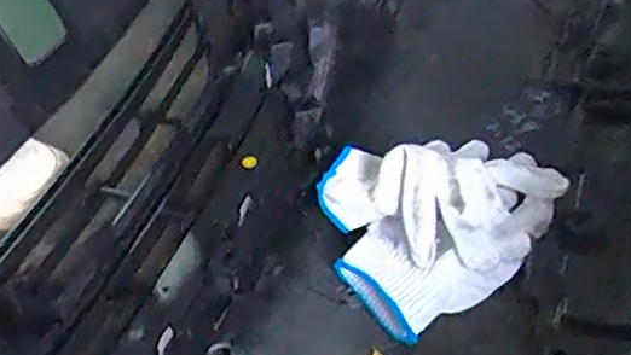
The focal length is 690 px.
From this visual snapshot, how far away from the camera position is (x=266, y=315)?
0.495m

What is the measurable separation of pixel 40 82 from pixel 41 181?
86 millimetres

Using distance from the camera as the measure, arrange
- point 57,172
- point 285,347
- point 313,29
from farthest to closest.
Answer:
1. point 313,29
2. point 57,172
3. point 285,347

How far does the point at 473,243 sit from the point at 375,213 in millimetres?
75

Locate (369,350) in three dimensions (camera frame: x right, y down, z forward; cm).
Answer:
(3.7, 11.9, 47.8)

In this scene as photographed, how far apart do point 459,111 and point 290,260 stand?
458 millimetres

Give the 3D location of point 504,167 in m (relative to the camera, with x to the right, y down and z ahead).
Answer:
(0.151, -0.008, 0.555)

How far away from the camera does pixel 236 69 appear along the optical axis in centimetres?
70.0

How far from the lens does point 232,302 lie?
49.9 cm

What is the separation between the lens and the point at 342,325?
495mm

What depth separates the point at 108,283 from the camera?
1.639 ft

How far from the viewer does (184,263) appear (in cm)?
51.5

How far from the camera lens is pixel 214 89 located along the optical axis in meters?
0.689

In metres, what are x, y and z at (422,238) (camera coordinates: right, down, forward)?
(0.080, 0.045, 0.518)

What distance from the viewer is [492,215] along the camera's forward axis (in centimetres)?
53.5

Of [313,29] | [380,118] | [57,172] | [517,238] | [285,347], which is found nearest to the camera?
[285,347]

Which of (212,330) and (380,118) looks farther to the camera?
(380,118)

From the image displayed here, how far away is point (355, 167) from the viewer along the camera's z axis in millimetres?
547

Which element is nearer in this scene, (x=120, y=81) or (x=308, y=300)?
(x=308, y=300)

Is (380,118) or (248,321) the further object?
(380,118)

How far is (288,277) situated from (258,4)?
385 mm

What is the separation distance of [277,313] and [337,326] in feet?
0.145

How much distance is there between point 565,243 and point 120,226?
350mm
